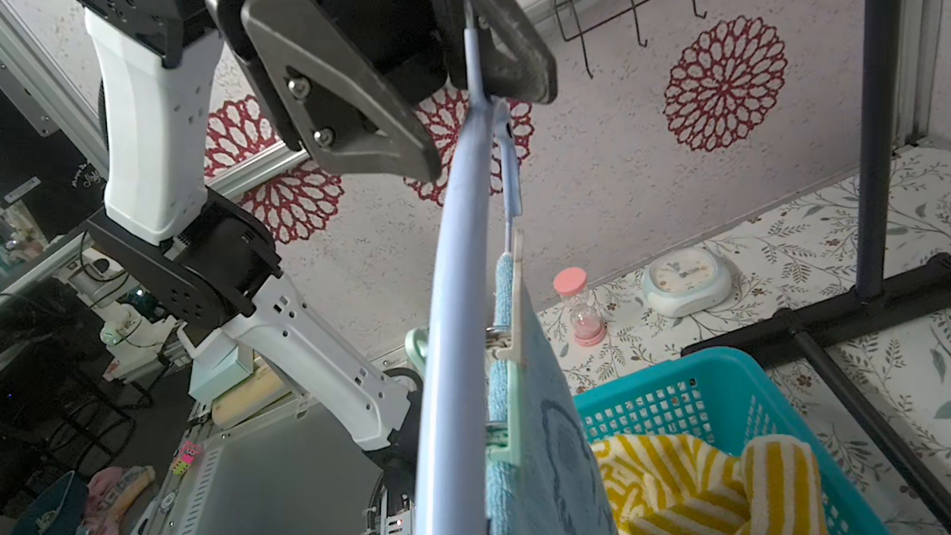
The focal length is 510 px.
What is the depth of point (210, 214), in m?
0.45
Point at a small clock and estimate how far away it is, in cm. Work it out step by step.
Location: (688, 278)
Endpoints: (676, 250), (696, 311)
Span in the image = sqrt((696 - 676)**2 + (311 - 250)**2) = 64 px
Physical span ~ 9.2 cm
Depth = focal length * physical span / span in the image = 510 * 9.2 / 64 = 73.3 cm
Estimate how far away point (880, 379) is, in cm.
51.2
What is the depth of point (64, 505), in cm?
128.5
